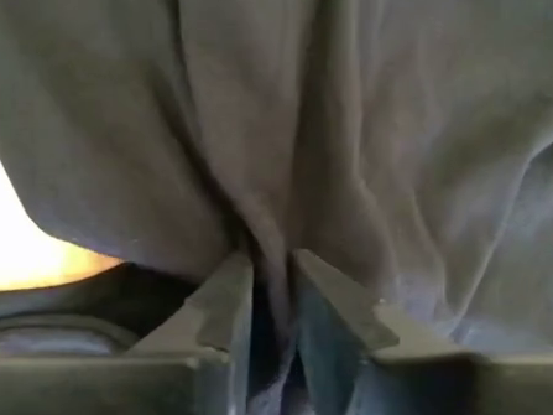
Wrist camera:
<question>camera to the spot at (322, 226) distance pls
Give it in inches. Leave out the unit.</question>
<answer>5.6</answer>
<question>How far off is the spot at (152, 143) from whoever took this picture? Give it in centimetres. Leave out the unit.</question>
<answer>12.3</answer>
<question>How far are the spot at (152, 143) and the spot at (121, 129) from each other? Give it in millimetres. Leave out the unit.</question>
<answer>10</answer>
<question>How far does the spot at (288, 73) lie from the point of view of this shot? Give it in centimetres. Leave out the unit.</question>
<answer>14.2</answer>
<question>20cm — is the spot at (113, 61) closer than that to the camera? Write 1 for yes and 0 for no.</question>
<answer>1</answer>
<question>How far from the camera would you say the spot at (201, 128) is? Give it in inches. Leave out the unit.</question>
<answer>4.9</answer>
